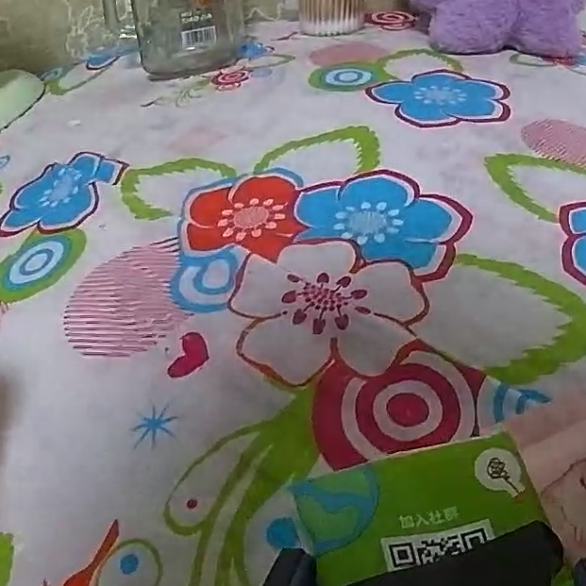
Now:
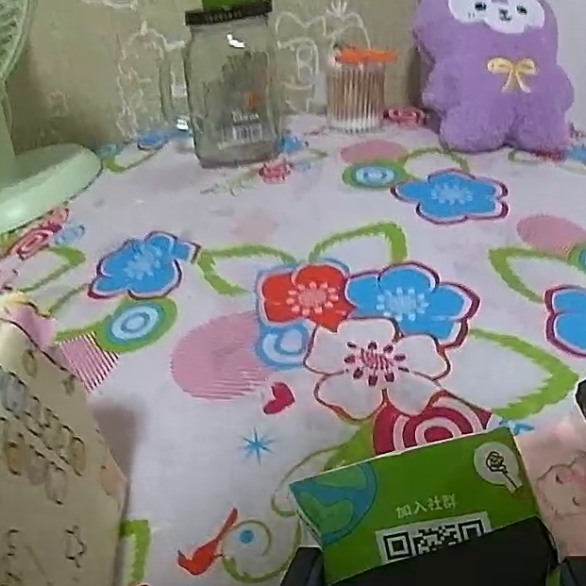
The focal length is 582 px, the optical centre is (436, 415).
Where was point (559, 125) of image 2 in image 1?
[570, 28]
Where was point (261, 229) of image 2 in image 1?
[203, 141]
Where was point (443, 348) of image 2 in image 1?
[420, 280]
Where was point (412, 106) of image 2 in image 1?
[400, 9]
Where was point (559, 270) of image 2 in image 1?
[576, 183]
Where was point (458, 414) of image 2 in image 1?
[437, 376]
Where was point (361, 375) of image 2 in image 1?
[304, 318]
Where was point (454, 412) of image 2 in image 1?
[431, 373]
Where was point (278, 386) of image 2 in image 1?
[191, 337]
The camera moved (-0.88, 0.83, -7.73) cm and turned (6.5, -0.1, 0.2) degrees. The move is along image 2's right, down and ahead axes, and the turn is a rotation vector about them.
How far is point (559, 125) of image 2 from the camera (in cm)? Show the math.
Match in image 1: (570, 28)
Lens distortion: too large to triangulate
Depth ≈ 46.8 cm
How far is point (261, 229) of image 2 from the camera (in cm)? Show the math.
Match in image 1: (203, 141)
Lens distortion: too large to triangulate
Depth ≈ 35.9 cm
